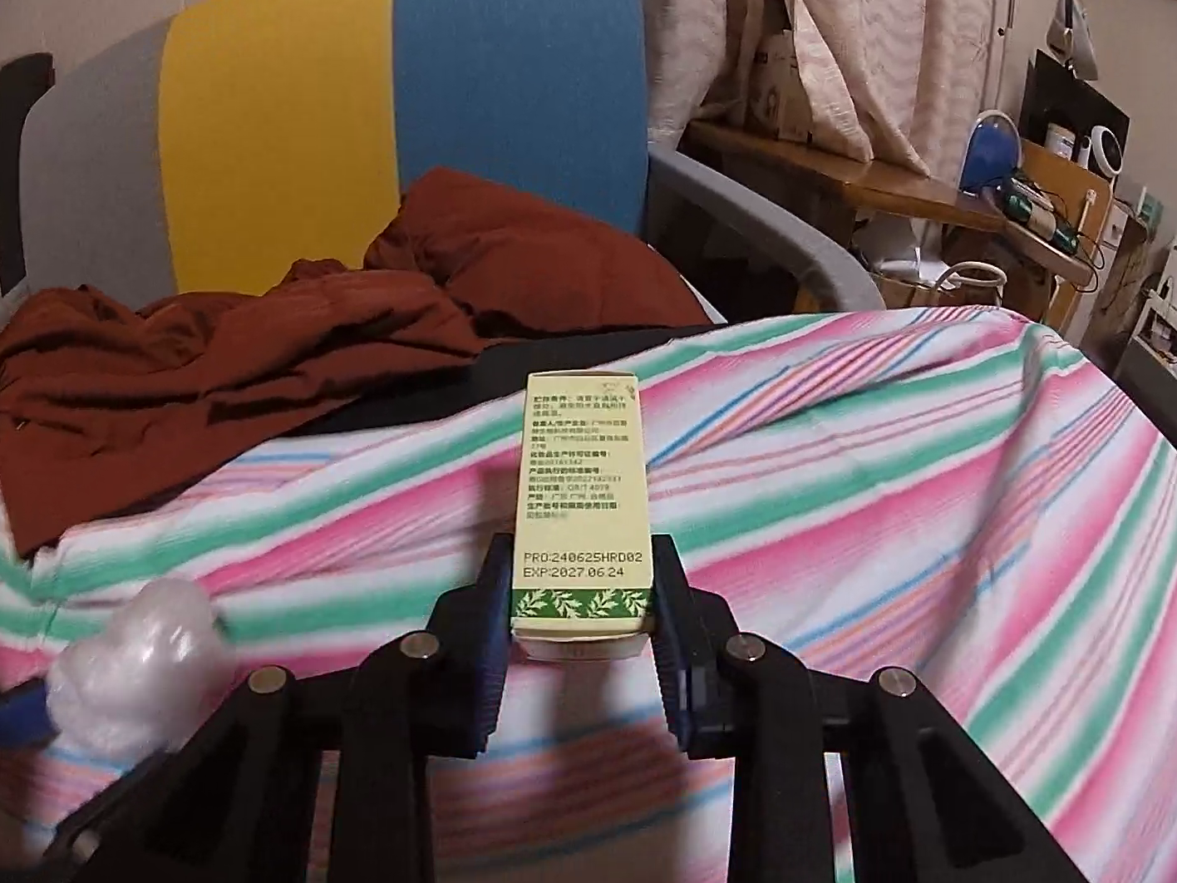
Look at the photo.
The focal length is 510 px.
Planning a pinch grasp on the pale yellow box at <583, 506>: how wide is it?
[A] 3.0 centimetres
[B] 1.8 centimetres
A
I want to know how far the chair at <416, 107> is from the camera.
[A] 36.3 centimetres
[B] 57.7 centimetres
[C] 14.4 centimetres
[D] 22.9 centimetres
B
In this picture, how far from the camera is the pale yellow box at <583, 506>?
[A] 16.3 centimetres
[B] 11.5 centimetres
B
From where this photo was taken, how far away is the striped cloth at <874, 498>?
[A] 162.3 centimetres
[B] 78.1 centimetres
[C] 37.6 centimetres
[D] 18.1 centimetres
D
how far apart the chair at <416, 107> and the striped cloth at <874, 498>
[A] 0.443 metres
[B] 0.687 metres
B
